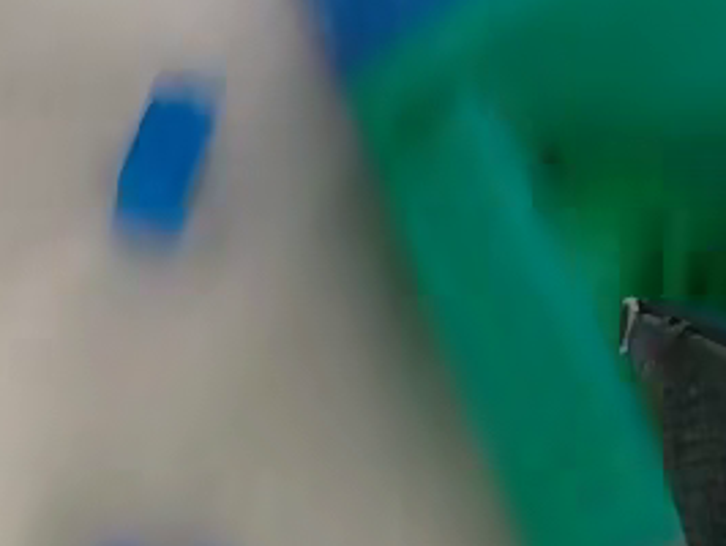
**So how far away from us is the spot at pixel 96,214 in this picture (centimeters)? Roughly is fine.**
24 cm

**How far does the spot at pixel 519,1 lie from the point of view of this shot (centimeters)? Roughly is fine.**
20 cm

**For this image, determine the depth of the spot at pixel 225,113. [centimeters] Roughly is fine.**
27 cm

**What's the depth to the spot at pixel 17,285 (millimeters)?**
229 mm

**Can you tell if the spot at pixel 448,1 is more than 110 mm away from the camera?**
Yes

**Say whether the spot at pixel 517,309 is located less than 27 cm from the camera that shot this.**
Yes

